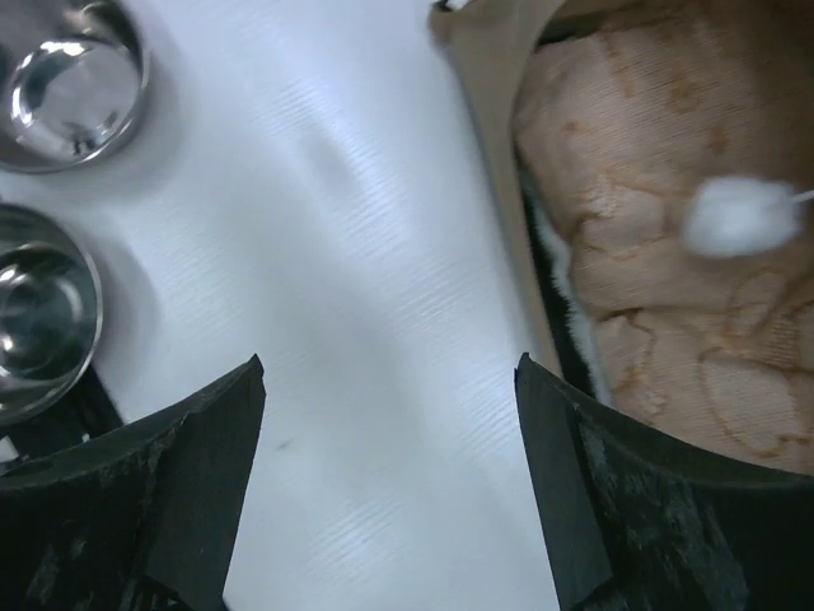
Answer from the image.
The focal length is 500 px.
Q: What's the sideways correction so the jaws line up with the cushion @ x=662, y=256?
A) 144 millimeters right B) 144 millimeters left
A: A
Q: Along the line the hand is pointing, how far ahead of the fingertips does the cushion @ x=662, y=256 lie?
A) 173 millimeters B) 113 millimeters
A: B
